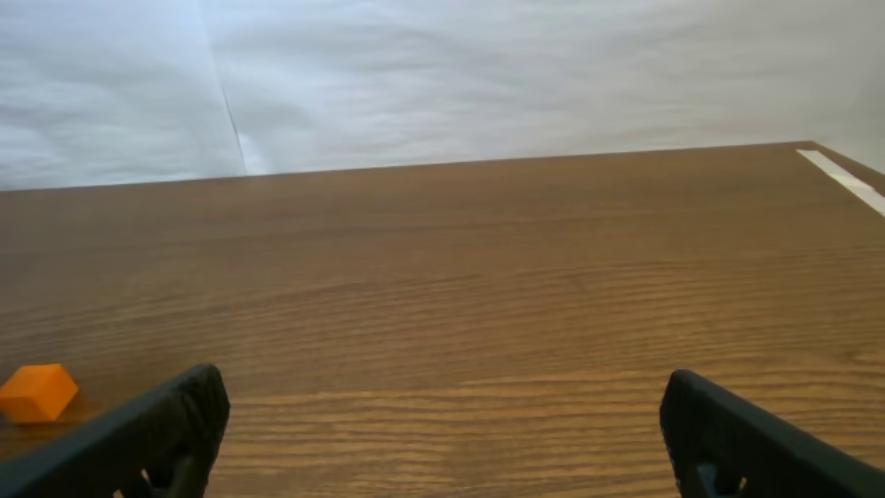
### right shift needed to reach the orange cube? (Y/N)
N

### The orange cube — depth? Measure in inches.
11.4

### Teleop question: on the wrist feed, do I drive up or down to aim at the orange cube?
down

